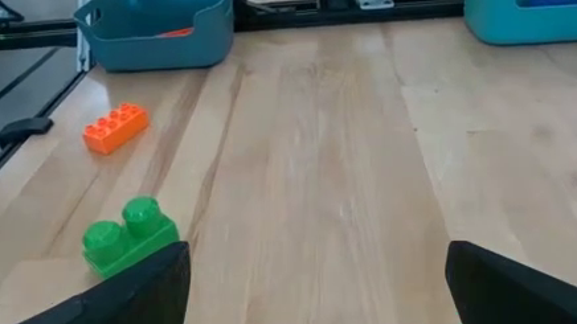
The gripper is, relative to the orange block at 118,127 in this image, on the right.
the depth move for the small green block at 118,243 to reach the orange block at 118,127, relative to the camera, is farther
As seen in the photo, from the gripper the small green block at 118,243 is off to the left.
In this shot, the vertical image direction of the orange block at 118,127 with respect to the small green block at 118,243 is up.
